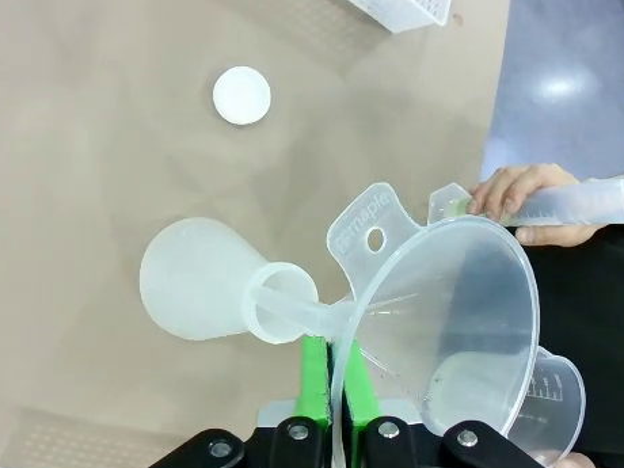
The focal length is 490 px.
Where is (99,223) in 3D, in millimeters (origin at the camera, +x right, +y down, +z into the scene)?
(-174, -10, 380)

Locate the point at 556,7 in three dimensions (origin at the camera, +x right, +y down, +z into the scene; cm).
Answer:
(132.0, -123.5, 224.9)

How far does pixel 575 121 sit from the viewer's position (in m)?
2.303

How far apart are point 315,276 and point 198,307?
13.3 cm

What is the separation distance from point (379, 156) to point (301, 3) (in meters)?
0.186

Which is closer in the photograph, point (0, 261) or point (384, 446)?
point (384, 446)

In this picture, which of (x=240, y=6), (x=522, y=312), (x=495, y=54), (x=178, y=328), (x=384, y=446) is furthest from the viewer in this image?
(x=495, y=54)

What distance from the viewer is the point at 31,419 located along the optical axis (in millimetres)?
344

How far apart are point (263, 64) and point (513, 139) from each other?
5.876ft

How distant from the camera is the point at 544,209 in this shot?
411 mm

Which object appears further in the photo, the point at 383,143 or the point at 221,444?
the point at 383,143

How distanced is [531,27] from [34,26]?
2332 mm

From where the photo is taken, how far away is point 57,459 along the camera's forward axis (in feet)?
1.161

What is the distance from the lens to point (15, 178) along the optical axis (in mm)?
342

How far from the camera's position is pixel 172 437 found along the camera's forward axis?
410 mm

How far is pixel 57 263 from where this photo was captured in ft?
1.185

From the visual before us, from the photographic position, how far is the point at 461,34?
0.606 m
